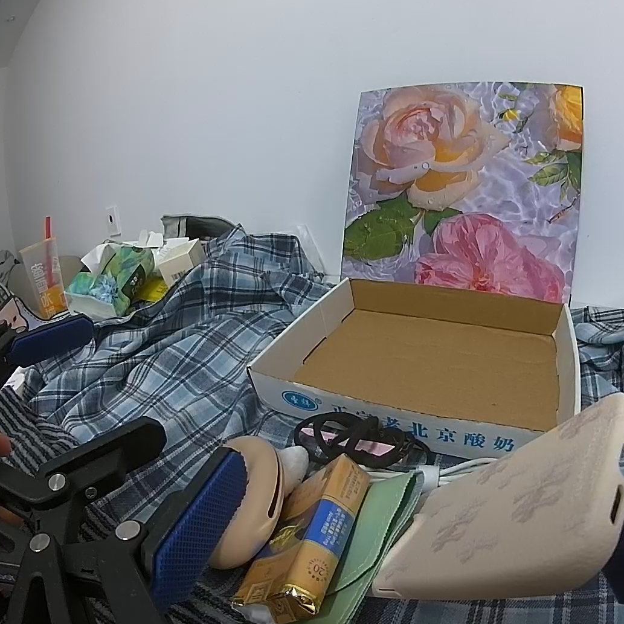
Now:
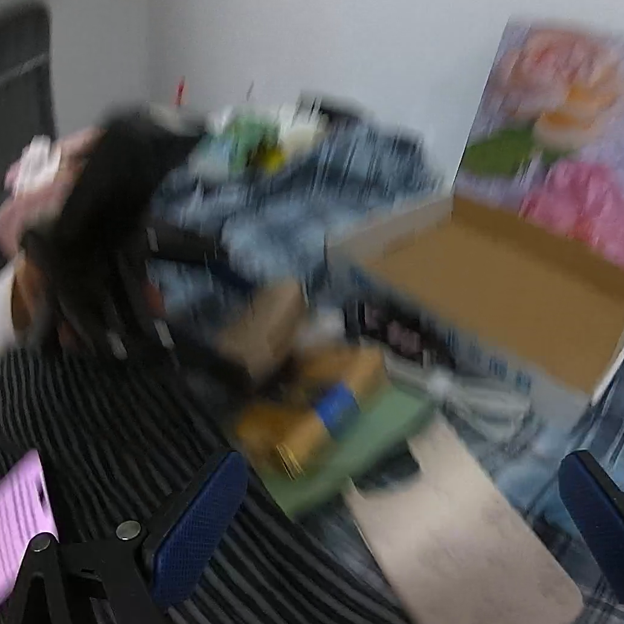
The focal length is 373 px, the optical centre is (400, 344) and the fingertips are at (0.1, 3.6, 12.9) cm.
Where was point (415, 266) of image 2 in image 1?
[338, 365]
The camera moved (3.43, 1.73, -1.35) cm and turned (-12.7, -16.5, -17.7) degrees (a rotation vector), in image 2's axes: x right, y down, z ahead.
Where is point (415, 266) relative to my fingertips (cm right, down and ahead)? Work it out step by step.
In image 1: (338, 365)
Lens distortion: small
Without the rotation = (338, 365) rotated by (12.7, 16.5, 17.7) degrees = (454, 279)
Disparity in x = 454 - 415 = 39 px
Pixels from centre = 454 - 400 = 54 px
Depth = (focal length · move right - pixels from centre · move ahead) / disparity = (373 · 3.43 - 54 · (-1.35)) / 39 = (1279.39 - (-72.9)) / 39 = 1352.29 / 39 = 34.7 cm
Right of the camera ≈ 1.4 cm
Down from the camera ≈ -7.4 cm
Offset = (right, down, depth) - fingertips = (1.4, -7.4, 34.7) - (0.1, 3.6, 12.9) = (1.3, -11.0, 21.8) cm
Would the fingertips close on that exact spot? no
